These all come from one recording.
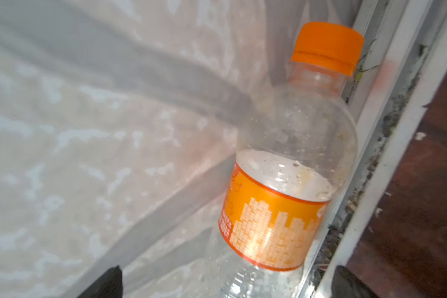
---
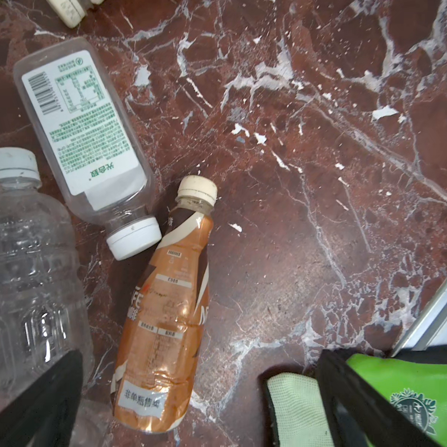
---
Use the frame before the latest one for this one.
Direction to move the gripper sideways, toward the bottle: right.
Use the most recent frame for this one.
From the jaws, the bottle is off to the left as seen in the photo.
